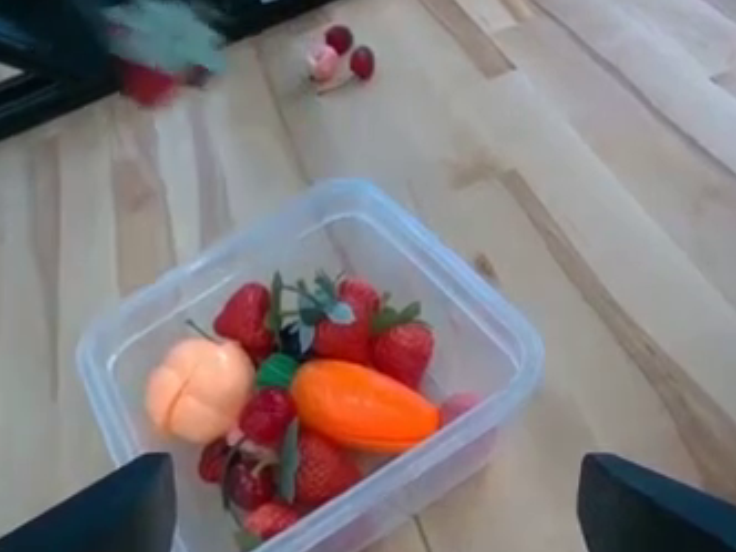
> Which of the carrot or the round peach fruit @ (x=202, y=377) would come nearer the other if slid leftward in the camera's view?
The carrot
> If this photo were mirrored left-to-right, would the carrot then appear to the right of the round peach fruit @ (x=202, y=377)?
No
